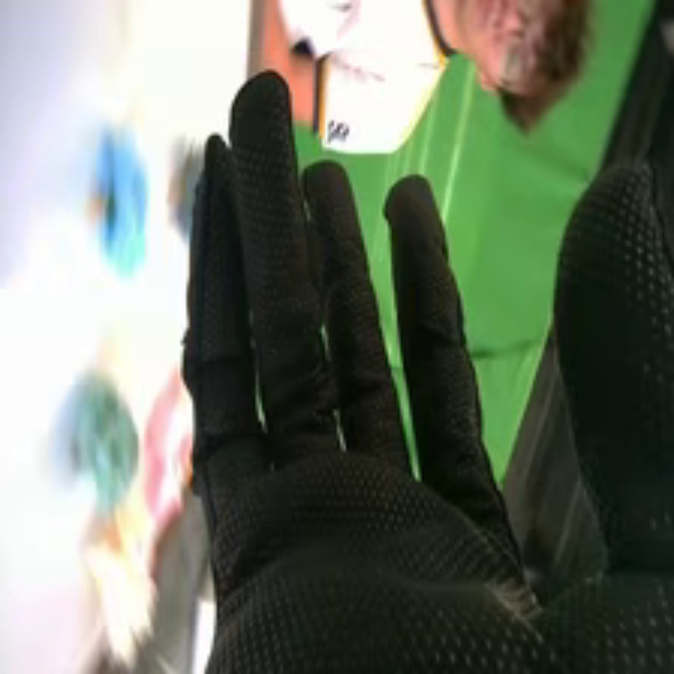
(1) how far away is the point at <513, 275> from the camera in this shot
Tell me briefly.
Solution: Measured from the camera, the point at <513, 275> is 46.8 inches away.
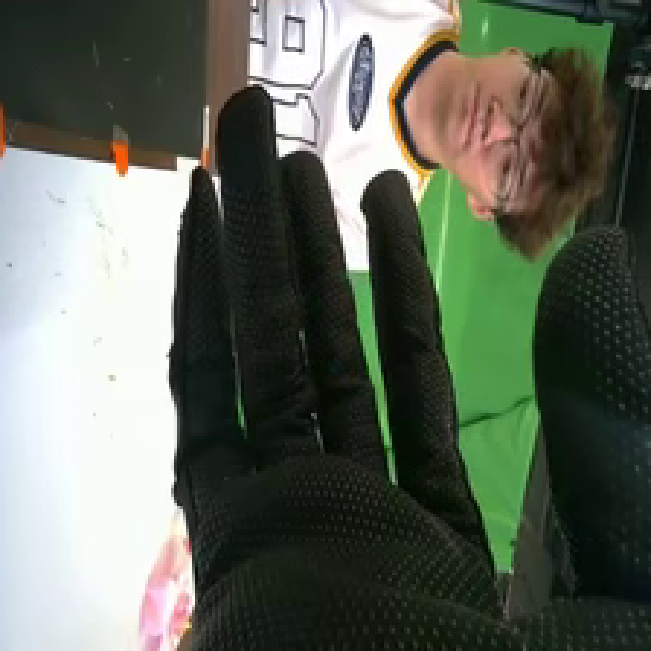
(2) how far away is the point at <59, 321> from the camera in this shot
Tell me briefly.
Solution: Measured from the camera, the point at <59, 321> is 7.2 inches away.
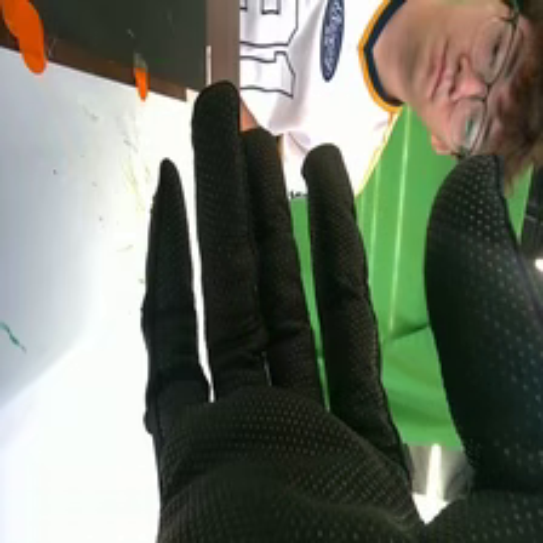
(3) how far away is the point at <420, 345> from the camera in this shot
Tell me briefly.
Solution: Measured from the camera, the point at <420, 345> is 47.2 inches away.
